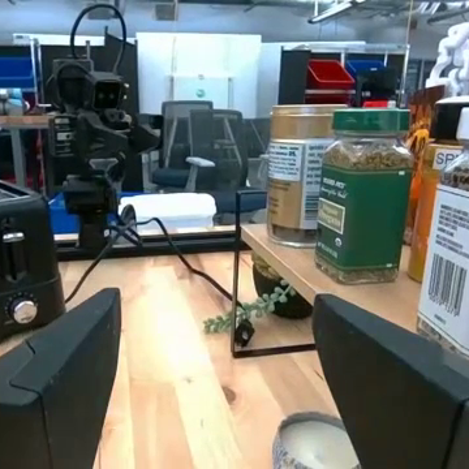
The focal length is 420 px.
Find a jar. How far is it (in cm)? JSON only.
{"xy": [368, 160], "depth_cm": 24.6}
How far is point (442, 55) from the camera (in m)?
2.977
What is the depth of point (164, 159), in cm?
340.8
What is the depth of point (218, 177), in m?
3.036
